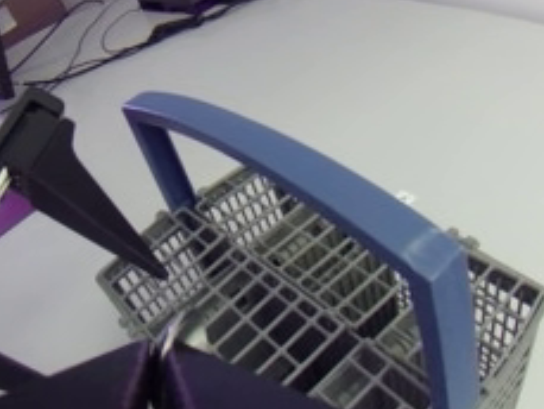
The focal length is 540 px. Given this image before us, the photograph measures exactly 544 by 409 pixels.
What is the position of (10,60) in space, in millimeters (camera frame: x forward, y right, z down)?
(1283, -683, -392)

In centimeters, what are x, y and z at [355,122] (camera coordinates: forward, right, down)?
(58.3, 9.2, -8.9)

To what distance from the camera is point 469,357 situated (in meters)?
0.17

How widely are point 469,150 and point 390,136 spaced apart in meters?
0.09

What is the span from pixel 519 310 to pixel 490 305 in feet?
0.05

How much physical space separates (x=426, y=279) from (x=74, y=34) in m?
1.30

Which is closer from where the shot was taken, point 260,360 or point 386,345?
point 386,345

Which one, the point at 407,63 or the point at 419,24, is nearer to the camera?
the point at 407,63

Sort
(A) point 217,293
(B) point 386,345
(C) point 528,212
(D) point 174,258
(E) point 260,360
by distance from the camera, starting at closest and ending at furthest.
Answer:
(B) point 386,345, (E) point 260,360, (A) point 217,293, (D) point 174,258, (C) point 528,212

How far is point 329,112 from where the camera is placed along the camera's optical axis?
2.006 feet

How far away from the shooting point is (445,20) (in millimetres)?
707

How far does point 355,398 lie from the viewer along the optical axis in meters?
0.22

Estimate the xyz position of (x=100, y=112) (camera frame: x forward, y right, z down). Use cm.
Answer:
(81.0, -26.5, -14.6)

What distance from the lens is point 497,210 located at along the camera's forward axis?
429 mm

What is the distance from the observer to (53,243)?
57.5 centimetres

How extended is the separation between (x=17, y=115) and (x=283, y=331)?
16.0cm

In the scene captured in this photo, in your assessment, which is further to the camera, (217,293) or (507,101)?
(507,101)

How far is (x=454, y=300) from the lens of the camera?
0.15 metres

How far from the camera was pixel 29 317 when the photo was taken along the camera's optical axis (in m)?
0.49

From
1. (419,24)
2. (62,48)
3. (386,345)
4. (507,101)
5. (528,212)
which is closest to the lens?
(386,345)

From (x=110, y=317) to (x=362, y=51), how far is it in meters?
0.47

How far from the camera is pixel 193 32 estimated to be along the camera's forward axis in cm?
95.6

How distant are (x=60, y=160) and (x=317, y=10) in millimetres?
721
